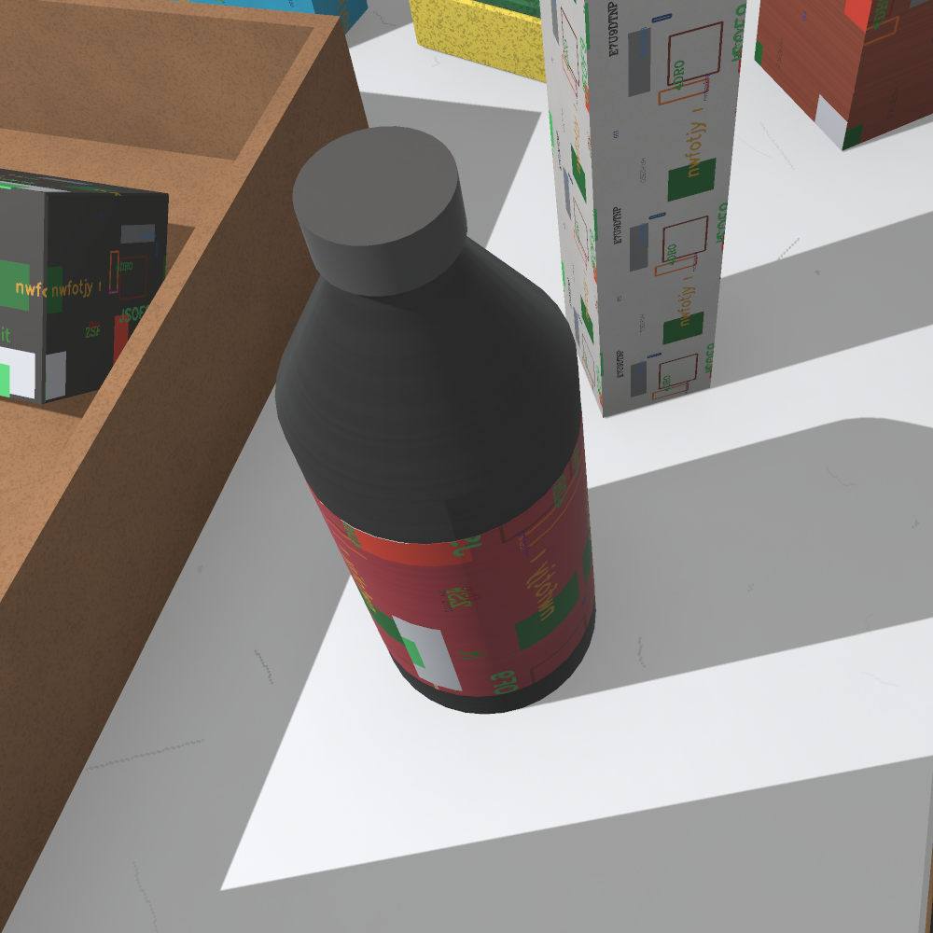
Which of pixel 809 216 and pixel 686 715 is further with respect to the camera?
pixel 809 216

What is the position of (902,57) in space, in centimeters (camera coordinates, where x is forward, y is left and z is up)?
(40.4, -16.1, 15.1)

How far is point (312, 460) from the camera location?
230 millimetres

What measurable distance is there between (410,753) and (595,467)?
0.113 meters

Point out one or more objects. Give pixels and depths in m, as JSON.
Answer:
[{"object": "bottle", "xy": [439, 427], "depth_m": 0.216}]

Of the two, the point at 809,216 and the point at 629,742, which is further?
the point at 809,216

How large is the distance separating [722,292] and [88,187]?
0.744 ft

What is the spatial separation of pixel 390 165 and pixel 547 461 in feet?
0.232

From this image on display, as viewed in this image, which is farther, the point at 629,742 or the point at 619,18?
the point at 629,742

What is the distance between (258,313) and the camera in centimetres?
38.4

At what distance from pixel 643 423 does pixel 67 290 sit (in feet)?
0.639

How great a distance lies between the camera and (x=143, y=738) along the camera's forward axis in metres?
0.339

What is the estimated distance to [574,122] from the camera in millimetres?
290

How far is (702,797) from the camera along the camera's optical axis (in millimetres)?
307

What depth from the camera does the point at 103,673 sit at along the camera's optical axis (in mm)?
336

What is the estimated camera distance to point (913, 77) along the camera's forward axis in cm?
41.5

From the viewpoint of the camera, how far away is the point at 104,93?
46.3cm

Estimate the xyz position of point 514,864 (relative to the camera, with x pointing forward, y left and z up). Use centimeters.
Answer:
(30.4, -1.3, -11.0)
